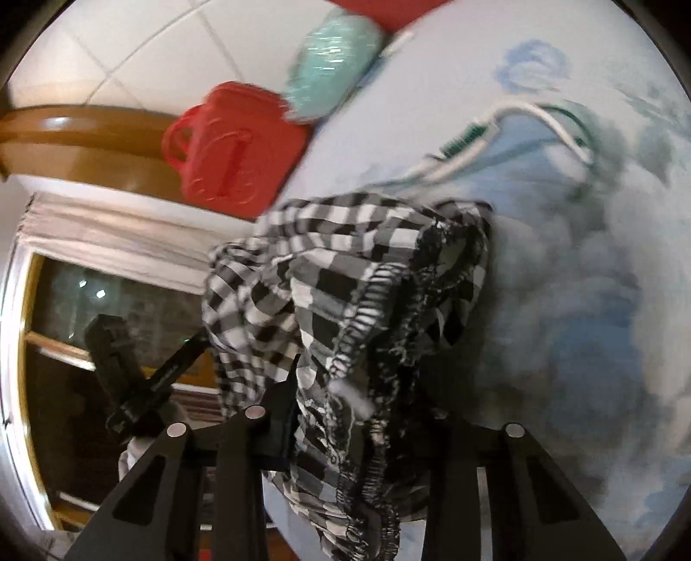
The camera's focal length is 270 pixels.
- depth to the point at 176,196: 39.5 inches
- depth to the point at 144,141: 29.0 inches
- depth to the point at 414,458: 2.8 inches
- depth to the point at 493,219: 5.2 inches
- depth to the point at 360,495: 2.8 inches
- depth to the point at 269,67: 22.0 inches
